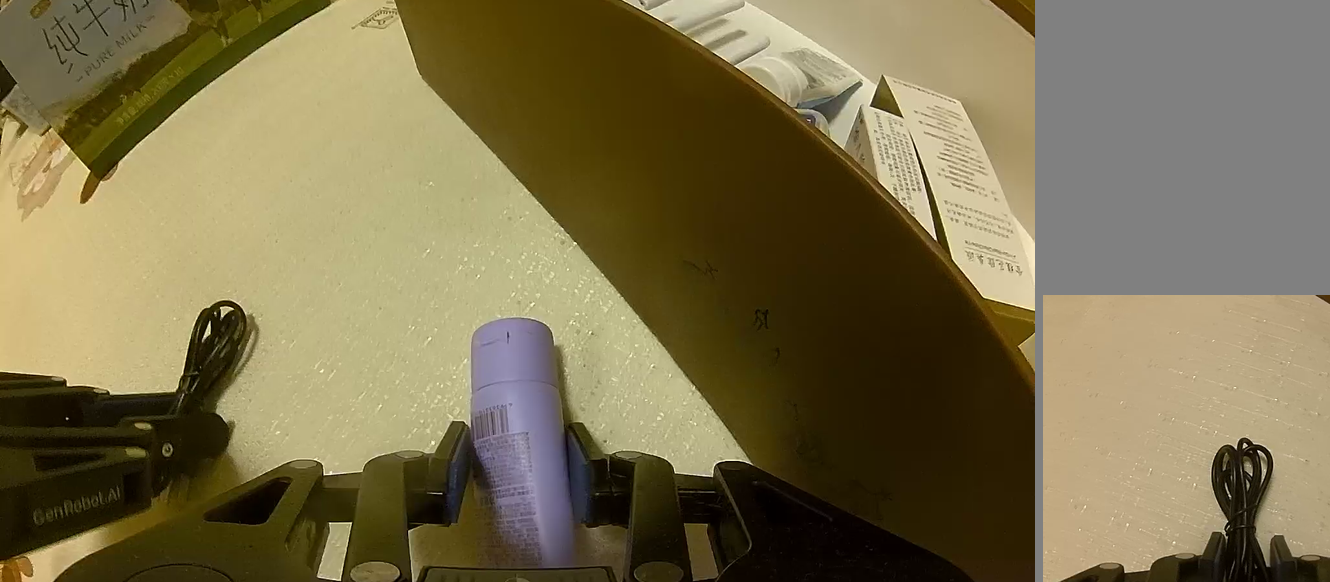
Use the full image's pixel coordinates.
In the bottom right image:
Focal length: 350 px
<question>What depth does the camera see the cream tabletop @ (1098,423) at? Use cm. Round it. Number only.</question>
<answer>21</answer>
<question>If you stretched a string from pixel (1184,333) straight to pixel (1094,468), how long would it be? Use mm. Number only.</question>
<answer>111</answer>
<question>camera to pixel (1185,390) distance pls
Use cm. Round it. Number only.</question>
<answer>21</answer>
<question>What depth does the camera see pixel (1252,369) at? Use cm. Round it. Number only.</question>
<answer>22</answer>
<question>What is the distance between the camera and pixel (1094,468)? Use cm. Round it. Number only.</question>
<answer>19</answer>
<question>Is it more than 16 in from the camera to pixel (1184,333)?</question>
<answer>no</answer>
